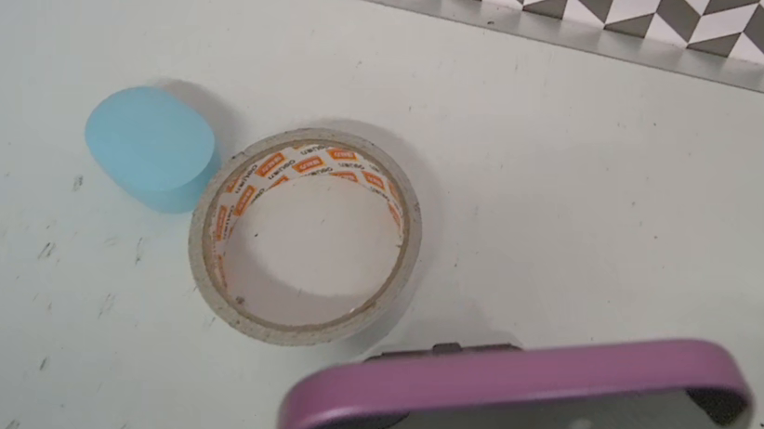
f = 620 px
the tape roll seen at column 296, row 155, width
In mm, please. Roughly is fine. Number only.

92

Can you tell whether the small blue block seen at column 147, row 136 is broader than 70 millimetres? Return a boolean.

False

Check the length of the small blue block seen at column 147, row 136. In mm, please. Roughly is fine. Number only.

63

